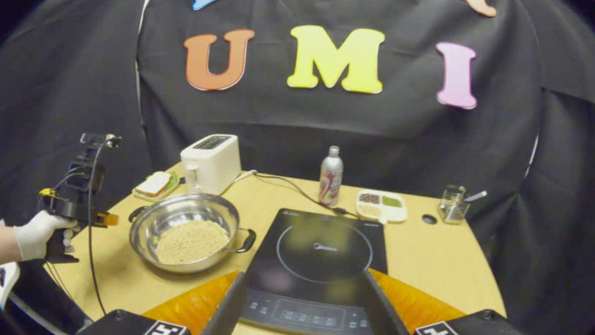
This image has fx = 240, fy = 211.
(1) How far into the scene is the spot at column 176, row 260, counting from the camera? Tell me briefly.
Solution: 41.1 cm or so.
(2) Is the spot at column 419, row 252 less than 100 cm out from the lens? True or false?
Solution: True
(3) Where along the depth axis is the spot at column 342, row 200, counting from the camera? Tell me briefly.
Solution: 72.3 cm.
